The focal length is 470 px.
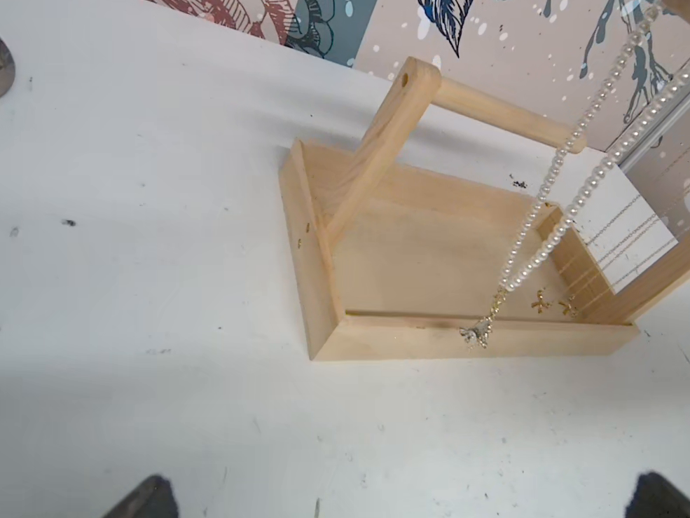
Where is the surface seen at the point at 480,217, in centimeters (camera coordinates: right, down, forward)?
(13.8, -4.0, 46.1)

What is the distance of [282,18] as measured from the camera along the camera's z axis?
51.4 centimetres

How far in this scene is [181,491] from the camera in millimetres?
221

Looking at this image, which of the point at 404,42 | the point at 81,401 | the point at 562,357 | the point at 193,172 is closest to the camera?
the point at 81,401

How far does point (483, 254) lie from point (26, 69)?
1.207 feet

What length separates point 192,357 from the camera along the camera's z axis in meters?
0.259

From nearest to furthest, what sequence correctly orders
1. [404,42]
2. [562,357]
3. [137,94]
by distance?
[137,94], [562,357], [404,42]

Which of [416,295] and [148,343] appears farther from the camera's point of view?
[416,295]

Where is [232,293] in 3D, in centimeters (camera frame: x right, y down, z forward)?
(-6.5, 1.8, 29.2)

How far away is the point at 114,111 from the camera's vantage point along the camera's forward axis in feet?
1.118

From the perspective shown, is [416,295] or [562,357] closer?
[416,295]

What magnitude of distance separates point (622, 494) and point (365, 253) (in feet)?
0.805

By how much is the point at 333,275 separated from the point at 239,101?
0.202 metres

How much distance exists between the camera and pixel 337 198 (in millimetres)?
294

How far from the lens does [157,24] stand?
42.5 centimetres

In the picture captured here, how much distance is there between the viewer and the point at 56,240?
0.874ft

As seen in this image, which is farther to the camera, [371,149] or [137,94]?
[137,94]

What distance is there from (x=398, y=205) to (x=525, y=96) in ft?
1.332

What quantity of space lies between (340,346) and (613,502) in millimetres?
221

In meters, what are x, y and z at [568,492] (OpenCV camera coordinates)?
(0.149, 0.144, 0.306)

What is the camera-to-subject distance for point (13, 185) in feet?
0.905

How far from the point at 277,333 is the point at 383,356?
6.9cm

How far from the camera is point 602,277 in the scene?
16.65 inches
